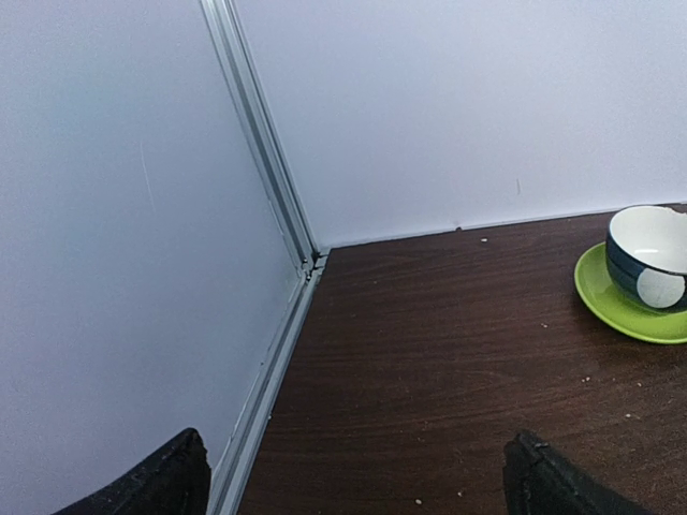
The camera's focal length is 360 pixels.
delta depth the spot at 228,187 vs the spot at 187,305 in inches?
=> 3.4
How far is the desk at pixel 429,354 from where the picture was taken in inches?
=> 11.7
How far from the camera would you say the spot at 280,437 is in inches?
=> 10.3
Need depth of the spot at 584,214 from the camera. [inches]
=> 17.2
